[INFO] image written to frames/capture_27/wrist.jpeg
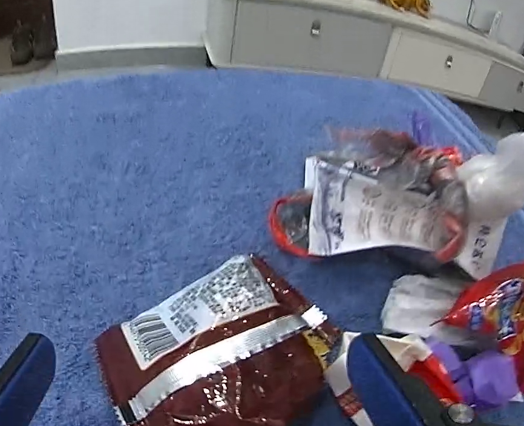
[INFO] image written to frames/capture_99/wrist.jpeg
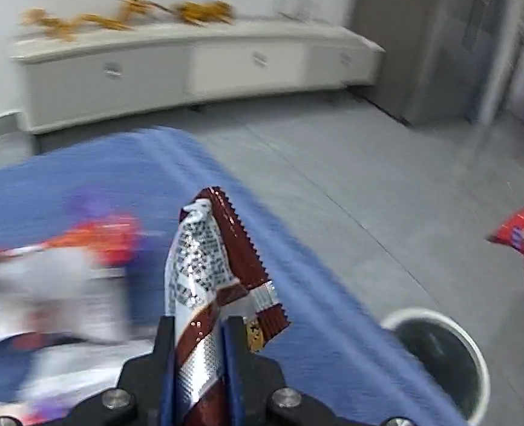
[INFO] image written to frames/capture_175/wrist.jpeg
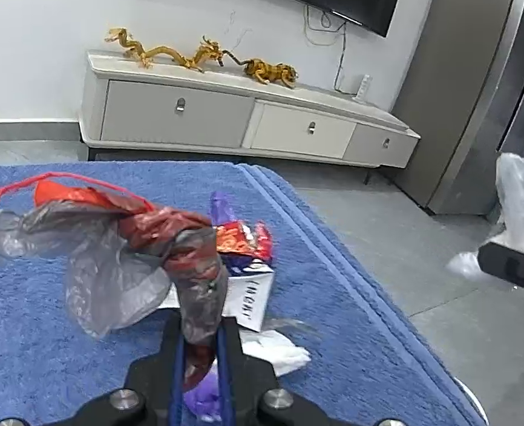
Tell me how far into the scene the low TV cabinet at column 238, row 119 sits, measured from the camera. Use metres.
1.459 meters
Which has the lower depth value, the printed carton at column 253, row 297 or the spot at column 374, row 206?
the printed carton at column 253, row 297
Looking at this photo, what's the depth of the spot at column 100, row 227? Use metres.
0.104 meters
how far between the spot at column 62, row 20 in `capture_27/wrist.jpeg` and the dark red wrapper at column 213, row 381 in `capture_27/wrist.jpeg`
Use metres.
1.507 meters
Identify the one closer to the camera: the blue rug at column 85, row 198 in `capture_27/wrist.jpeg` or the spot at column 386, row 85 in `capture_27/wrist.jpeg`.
the blue rug at column 85, row 198 in `capture_27/wrist.jpeg`
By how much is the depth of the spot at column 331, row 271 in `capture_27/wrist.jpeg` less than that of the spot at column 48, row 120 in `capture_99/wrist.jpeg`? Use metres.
0.861 meters
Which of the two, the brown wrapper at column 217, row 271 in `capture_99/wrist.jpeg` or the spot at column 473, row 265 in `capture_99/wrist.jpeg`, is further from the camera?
the spot at column 473, row 265 in `capture_99/wrist.jpeg`
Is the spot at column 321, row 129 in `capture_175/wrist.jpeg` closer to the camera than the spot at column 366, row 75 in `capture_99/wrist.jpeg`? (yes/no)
yes
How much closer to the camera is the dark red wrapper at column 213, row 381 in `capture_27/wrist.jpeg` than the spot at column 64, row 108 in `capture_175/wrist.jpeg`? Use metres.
1.215 meters
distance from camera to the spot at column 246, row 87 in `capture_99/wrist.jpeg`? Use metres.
1.570 meters
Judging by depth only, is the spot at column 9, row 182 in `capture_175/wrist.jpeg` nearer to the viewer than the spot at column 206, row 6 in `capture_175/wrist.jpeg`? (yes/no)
yes
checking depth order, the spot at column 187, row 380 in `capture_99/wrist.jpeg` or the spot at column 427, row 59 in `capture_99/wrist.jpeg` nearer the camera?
the spot at column 187, row 380 in `capture_99/wrist.jpeg`
